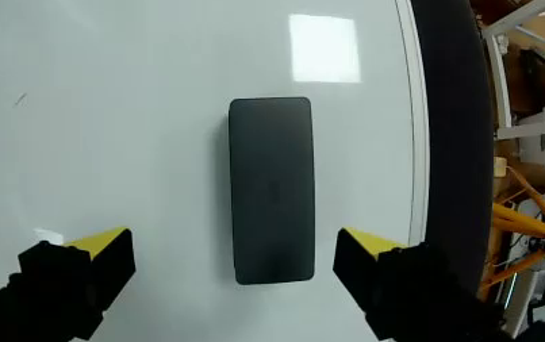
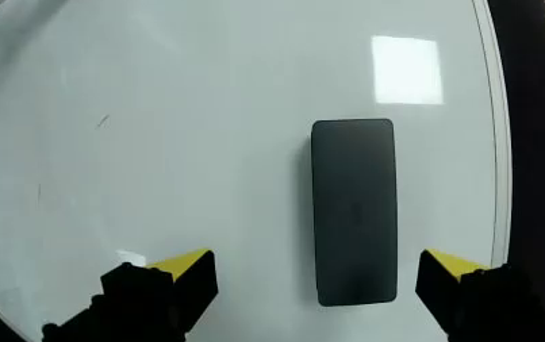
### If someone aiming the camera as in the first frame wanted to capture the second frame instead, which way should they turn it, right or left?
left

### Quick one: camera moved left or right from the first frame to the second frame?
left

